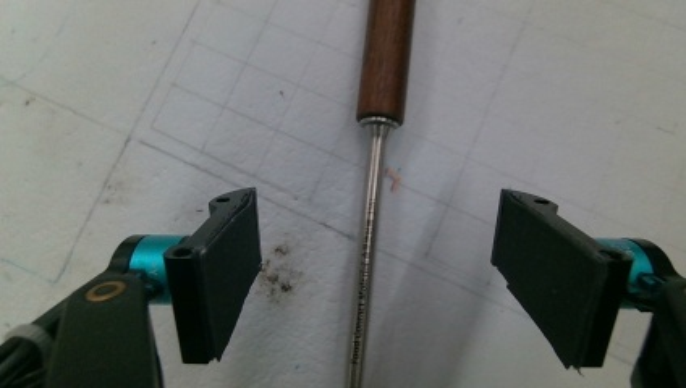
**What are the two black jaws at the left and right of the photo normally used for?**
They are used to grip and hold objects between them.

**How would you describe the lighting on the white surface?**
The lighting is soft and rather dim, with only faint, blurry shadows.

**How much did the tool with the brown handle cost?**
Can't tell from the photo.

**10 inches — is the thin steel shaft at <372, 201> closer than that to the camera? True or false?**
True

